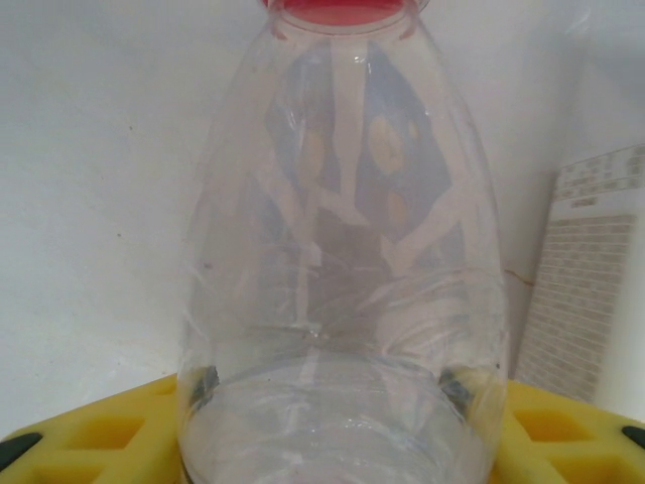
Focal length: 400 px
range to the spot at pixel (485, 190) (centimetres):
12.4
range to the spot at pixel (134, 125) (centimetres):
12.6
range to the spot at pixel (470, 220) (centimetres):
11.9
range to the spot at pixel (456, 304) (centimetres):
11.8
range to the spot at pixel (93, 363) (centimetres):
12.5
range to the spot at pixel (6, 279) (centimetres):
12.4
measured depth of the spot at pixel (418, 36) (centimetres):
12.4
